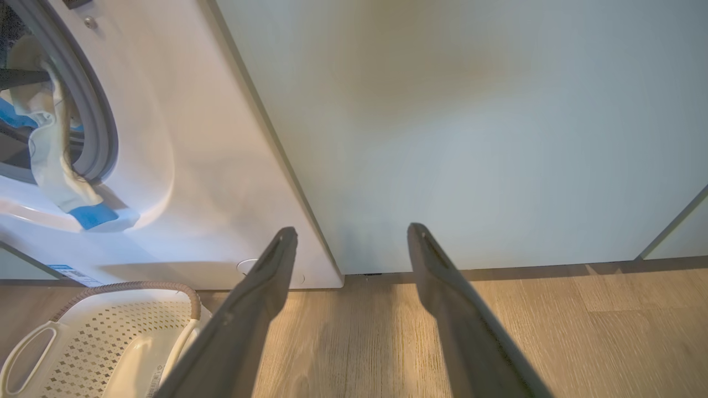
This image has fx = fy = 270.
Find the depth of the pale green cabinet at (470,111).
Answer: Measured from the camera, the pale green cabinet at (470,111) is 21.0 centimeters away.
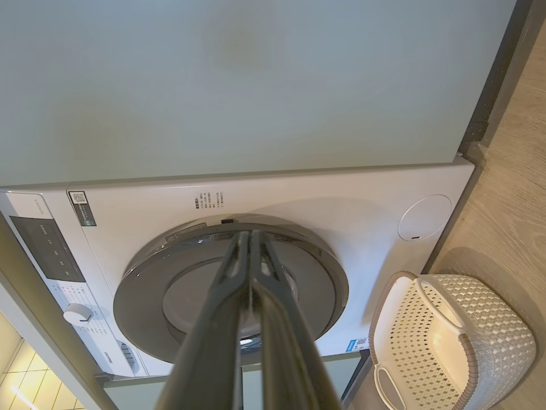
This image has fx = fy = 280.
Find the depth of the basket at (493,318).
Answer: Measured from the camera, the basket at (493,318) is 44.7 centimeters away.
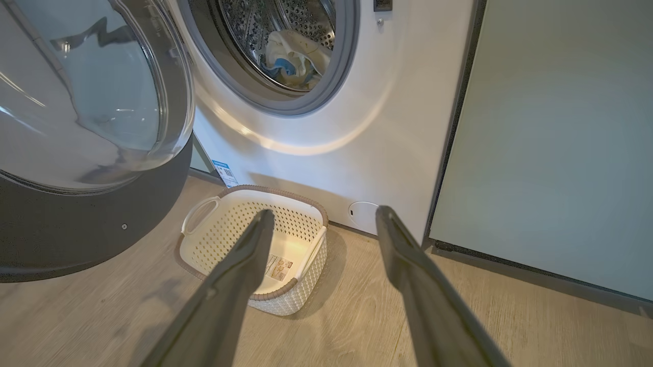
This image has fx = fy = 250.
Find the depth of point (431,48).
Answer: Measured from the camera, point (431,48) is 27.5 centimeters away.
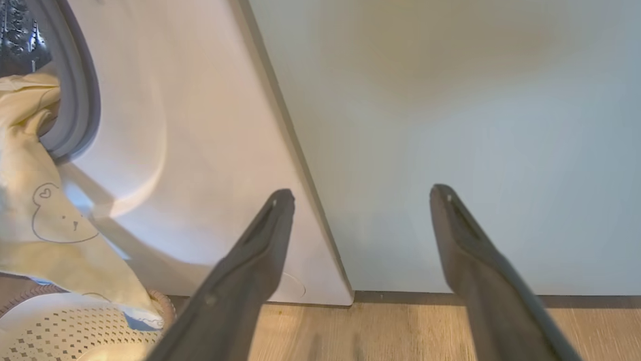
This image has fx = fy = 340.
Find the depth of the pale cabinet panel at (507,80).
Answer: Measured from the camera, the pale cabinet panel at (507,80) is 18.9 centimeters away.
